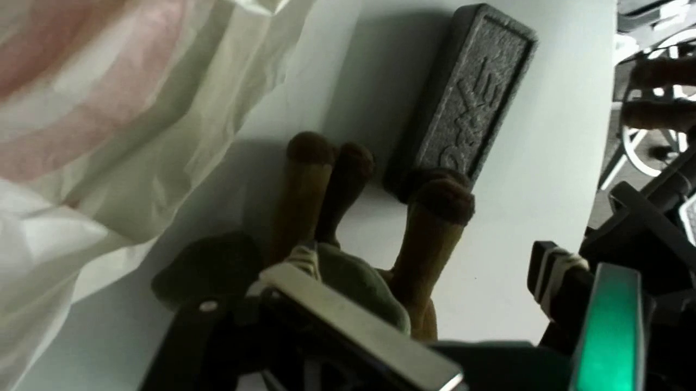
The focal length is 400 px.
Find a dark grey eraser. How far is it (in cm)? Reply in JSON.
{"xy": [489, 45], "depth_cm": 23.6}
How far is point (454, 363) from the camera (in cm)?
7.6
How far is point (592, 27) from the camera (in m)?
0.283
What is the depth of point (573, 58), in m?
0.287
